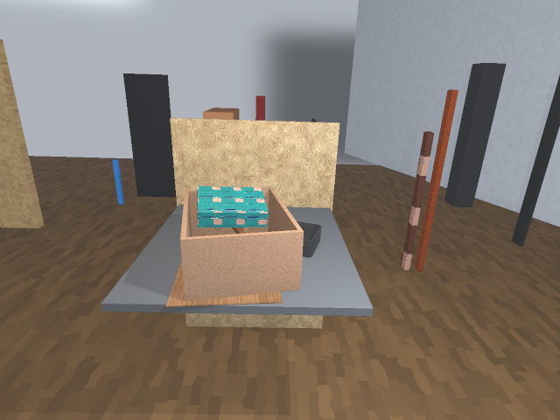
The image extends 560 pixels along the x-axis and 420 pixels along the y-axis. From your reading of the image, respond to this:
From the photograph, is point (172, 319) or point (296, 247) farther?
point (172, 319)

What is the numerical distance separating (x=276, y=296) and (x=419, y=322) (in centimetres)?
128.0

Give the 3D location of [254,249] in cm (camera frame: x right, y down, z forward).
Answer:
(-6.4, 9.9, 85.5)

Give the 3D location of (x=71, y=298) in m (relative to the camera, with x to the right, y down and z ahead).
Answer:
(-1.186, 0.505, 1.958)

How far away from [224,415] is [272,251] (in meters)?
0.824

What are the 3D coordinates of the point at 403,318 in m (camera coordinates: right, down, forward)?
(0.677, 0.591, 1.884)

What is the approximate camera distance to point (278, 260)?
0.881 metres

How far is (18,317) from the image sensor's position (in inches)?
70.71

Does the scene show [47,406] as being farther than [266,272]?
Yes

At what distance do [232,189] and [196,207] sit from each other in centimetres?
15.4

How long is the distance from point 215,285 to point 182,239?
151 mm

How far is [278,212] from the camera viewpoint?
1.085 metres

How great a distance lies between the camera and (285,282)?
2.981 feet

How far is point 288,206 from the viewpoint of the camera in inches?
60.95

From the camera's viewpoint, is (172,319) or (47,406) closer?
(47,406)

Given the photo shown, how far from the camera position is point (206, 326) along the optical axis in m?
1.769

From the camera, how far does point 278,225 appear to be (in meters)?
1.095

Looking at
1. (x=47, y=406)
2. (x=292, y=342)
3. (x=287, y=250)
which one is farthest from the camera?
(x=292, y=342)

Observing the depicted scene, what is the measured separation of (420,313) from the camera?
6.315 ft

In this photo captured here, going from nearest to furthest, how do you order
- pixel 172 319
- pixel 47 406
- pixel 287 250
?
1. pixel 287 250
2. pixel 47 406
3. pixel 172 319

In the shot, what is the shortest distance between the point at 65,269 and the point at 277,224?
1.844 m

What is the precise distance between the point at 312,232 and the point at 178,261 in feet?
1.531

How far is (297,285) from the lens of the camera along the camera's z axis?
92.0 cm
